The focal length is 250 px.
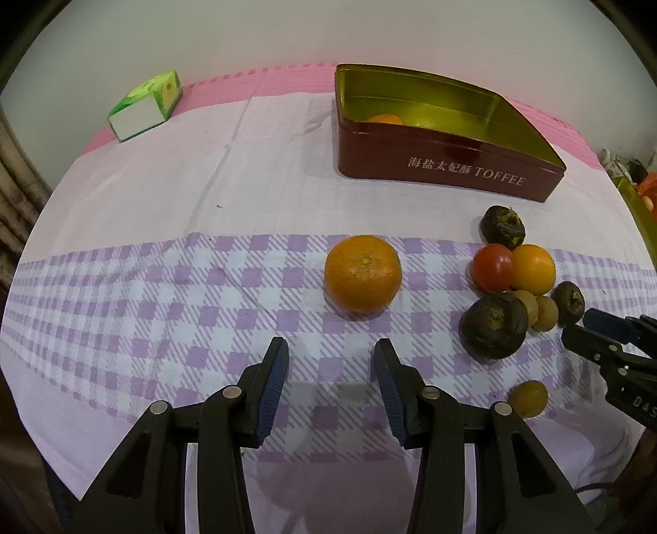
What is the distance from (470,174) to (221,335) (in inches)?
8.73

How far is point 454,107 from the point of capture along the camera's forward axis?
0.864 ft

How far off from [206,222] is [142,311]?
0.082m

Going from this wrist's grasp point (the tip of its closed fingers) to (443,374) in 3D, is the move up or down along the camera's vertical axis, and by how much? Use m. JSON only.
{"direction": "down", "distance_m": 0.019}

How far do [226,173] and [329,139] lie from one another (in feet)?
0.337

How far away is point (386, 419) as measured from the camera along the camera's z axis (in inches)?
4.51

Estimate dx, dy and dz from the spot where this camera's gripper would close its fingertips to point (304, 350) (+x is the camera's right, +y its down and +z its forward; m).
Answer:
(-0.013, 0.004, 0.001)

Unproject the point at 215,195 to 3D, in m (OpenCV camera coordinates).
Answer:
(-0.092, -0.067, 0.184)

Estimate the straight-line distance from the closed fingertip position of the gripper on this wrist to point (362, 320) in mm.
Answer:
24

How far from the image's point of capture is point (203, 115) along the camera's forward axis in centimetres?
26.2

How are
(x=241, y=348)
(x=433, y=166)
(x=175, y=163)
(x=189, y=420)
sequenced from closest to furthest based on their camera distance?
(x=189, y=420), (x=241, y=348), (x=433, y=166), (x=175, y=163)

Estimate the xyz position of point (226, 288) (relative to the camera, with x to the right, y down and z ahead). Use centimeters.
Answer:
(-6.3, 0.7, 14.7)

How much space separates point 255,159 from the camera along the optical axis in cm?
20.5

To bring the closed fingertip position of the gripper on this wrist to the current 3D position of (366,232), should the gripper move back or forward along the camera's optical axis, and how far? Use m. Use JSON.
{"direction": "forward", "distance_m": 0.036}

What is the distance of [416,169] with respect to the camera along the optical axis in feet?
0.588

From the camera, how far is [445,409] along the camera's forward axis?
6.4 cm

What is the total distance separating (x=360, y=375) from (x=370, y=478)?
0.191 ft

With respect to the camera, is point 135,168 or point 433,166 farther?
point 135,168

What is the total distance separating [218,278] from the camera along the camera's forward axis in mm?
150

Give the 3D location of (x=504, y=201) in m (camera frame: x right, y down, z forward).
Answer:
(0.164, -0.071, 0.186)

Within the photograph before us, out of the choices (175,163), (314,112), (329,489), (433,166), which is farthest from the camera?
(314,112)

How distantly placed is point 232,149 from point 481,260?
0.772 feet

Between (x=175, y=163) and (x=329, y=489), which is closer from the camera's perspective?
(x=329, y=489)

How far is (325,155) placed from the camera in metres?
0.206

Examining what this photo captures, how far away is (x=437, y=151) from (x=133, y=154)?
363 millimetres

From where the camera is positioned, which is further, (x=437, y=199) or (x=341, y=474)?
(x=437, y=199)

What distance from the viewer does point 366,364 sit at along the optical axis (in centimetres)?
12.8
